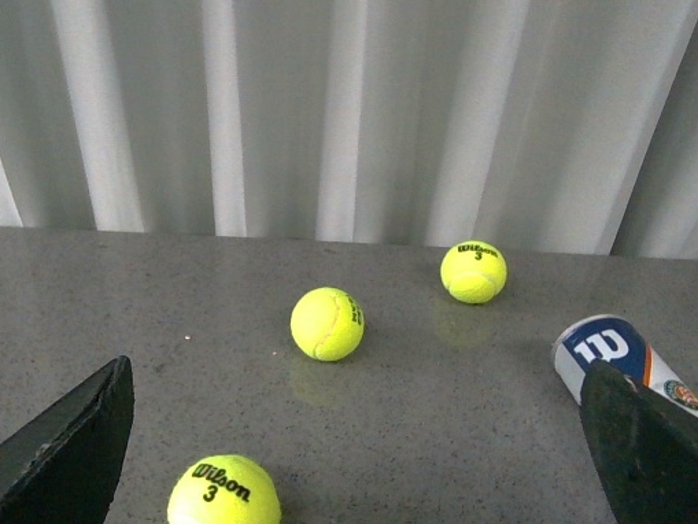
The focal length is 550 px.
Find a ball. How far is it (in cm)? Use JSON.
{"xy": [222, 512], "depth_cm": 30.9}
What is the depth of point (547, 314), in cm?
59.9
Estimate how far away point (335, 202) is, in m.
0.690
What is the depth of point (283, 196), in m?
0.704
